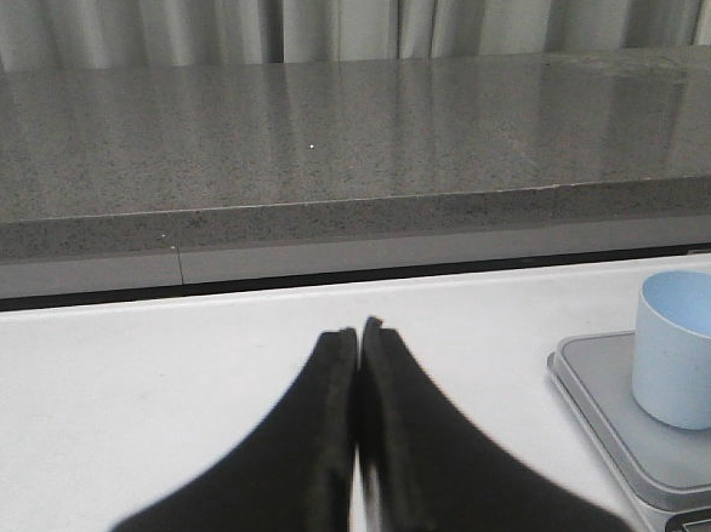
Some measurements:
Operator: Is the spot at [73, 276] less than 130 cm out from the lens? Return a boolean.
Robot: true
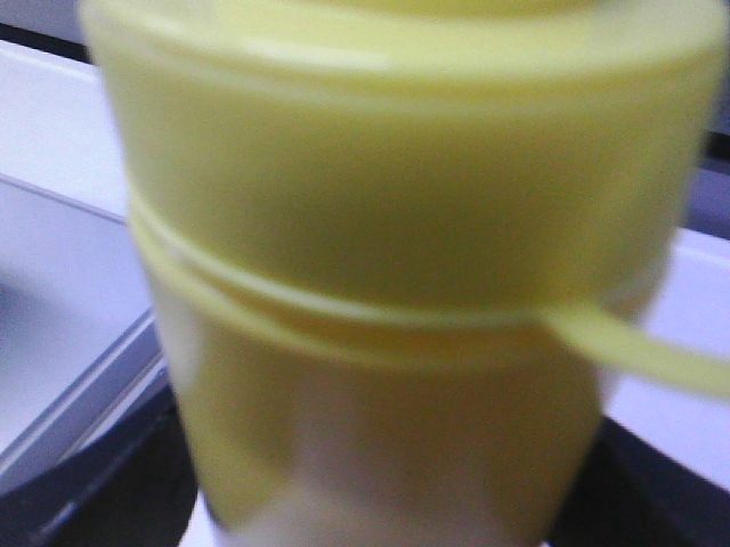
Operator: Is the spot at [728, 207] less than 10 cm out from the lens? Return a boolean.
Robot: false
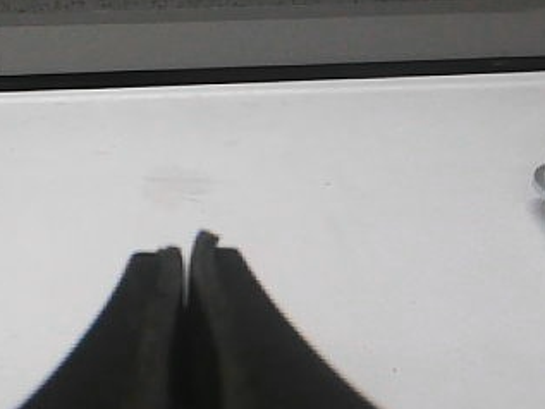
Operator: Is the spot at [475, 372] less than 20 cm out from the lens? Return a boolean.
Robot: false
